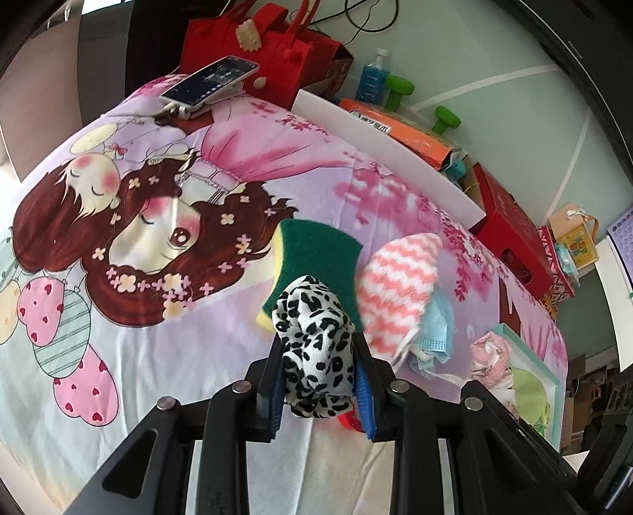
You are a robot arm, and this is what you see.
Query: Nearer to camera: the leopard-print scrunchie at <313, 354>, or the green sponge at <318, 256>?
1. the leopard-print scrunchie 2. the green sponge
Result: 1.
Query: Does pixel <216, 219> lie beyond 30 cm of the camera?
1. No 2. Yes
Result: 1.
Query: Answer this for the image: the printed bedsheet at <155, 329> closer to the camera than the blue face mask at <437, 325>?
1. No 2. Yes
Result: 2.
